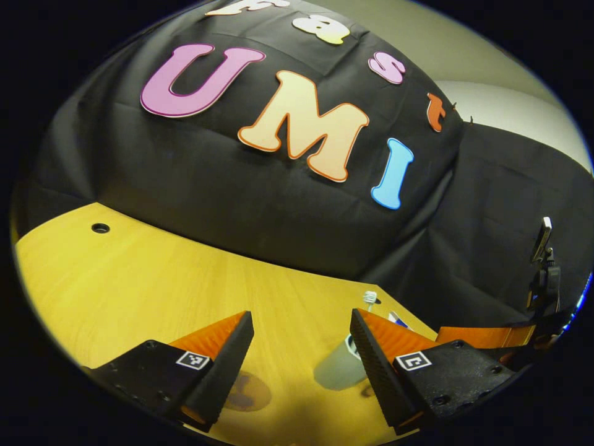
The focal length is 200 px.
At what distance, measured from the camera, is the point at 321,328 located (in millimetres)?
370

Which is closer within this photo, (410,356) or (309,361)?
(410,356)

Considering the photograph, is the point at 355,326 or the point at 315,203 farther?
the point at 315,203

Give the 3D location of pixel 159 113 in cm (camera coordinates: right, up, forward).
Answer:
(-35.6, 31.9, 34.1)

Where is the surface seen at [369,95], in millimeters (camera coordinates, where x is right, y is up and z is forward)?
(250, 518, 534)

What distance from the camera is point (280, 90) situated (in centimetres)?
43.3

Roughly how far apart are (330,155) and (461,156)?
83.4 cm

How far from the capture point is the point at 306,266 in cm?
66.4

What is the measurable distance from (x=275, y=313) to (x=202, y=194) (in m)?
0.375

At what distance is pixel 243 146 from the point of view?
46.6cm

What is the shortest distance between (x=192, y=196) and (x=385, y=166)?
64.0cm

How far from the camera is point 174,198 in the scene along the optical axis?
17.91 inches

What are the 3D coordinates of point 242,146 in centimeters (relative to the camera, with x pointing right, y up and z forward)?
(-14.2, 22.4, 46.6)

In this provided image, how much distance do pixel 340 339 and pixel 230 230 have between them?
1.398ft

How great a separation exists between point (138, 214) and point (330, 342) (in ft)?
2.000

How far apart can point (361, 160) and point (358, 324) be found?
0.604m

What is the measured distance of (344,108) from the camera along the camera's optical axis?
51.9cm

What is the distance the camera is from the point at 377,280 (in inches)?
31.28

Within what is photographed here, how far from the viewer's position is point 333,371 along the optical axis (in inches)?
7.81

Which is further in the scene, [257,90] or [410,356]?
[257,90]

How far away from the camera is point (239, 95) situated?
40.1 centimetres

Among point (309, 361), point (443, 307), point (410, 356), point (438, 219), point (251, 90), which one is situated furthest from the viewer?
point (438, 219)

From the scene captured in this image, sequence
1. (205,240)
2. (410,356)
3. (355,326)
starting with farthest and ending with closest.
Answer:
1. (205,240)
2. (355,326)
3. (410,356)
